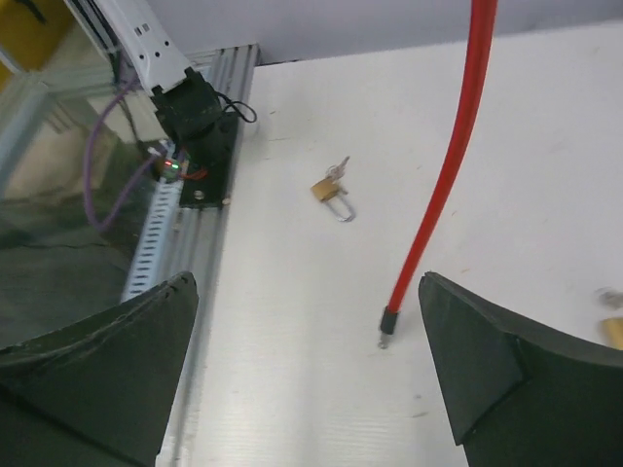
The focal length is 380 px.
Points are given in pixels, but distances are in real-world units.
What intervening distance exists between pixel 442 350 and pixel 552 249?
1.287 ft

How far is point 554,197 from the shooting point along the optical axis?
18.70 inches

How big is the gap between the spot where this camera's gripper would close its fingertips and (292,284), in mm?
319

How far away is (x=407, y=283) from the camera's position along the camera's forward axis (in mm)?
356

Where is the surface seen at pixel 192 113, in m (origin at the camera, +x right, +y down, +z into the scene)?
(-0.158, -0.161, 0.495)

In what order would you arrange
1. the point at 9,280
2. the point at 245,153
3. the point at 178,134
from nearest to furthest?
the point at 178,134 < the point at 245,153 < the point at 9,280

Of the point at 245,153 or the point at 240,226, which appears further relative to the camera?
the point at 245,153

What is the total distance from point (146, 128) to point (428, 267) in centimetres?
65.6

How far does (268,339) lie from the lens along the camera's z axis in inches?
17.01

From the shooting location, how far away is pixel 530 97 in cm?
57.4

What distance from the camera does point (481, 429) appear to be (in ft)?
0.321

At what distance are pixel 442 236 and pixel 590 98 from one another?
335 mm

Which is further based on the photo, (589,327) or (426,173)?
(426,173)

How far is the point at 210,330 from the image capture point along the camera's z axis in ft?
1.472

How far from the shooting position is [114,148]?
880mm

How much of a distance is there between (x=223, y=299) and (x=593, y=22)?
0.839 metres

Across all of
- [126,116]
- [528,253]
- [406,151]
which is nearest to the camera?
[528,253]

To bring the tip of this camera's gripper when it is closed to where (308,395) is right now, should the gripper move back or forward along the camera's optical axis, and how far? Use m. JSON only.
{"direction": "forward", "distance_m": 0.244}

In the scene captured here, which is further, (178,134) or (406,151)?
(406,151)

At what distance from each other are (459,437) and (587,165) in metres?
0.518

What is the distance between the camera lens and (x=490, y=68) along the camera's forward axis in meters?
0.622

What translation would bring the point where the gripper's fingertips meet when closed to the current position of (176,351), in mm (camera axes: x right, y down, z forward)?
(-44, 21, -24)

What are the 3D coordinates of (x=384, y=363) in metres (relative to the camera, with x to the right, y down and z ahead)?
(0.075, 0.134, 0.399)

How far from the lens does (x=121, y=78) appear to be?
769 mm

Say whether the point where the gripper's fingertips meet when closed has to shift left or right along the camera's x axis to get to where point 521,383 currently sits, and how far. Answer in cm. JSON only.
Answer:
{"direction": "right", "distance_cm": 4.5}

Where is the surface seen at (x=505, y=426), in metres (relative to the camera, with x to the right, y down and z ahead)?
(0.044, 0.044, 0.086)

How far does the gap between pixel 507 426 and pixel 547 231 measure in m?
0.440
